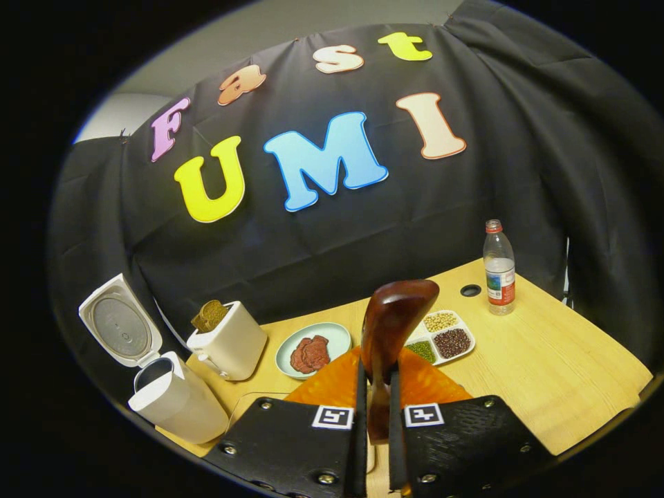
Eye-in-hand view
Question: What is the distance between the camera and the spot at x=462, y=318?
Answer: 15.5 inches

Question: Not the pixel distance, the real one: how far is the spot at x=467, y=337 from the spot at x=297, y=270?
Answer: 23.0 inches

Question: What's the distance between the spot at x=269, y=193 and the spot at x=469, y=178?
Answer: 26.4 inches

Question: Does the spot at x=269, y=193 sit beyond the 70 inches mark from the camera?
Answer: No

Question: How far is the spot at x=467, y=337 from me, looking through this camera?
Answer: 12.8 inches

